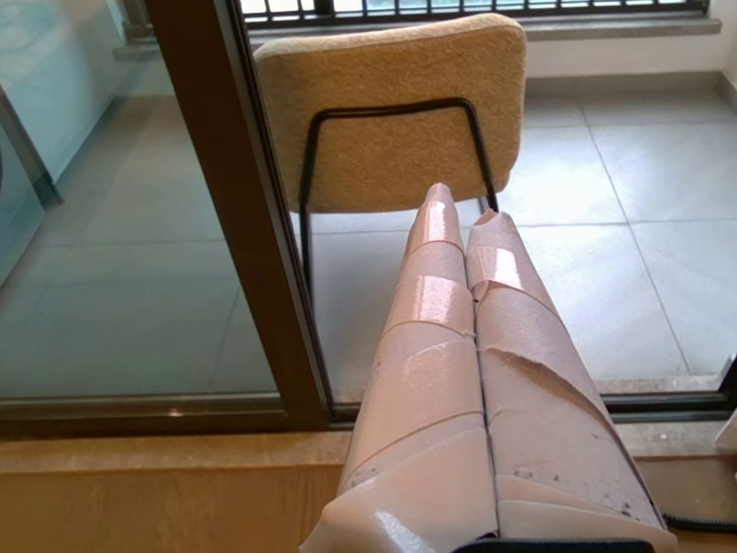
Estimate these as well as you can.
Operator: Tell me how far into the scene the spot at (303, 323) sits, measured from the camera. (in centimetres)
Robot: 115.2 centimetres.
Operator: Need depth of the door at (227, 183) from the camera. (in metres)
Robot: 0.919 metres.
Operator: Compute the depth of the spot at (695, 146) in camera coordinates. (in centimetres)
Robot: 207.1 centimetres.
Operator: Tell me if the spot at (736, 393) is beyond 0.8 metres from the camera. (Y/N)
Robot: Y.
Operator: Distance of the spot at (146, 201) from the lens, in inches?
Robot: 38.0 inches.
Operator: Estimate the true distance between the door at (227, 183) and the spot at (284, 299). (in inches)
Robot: 10.2 inches.
